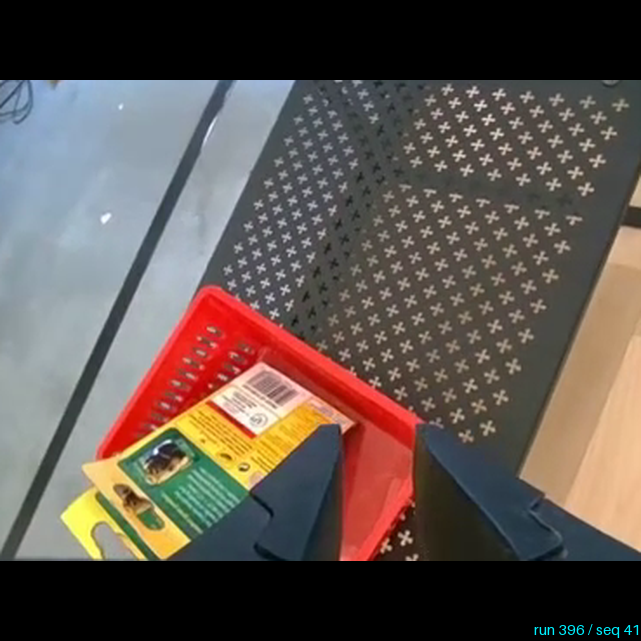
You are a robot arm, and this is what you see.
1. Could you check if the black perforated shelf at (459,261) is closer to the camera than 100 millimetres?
No
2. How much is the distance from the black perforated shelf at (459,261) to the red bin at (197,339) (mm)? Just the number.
147
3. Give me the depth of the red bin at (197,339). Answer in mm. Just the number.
306
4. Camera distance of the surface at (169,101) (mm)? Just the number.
2138
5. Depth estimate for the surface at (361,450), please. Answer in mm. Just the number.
290
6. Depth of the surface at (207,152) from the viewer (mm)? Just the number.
1945
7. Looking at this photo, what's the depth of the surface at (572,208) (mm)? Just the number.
284
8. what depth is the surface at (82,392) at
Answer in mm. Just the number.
1814
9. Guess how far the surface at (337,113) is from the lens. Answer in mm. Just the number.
376
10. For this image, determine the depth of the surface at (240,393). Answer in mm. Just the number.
303
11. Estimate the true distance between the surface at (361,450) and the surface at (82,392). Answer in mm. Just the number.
1727
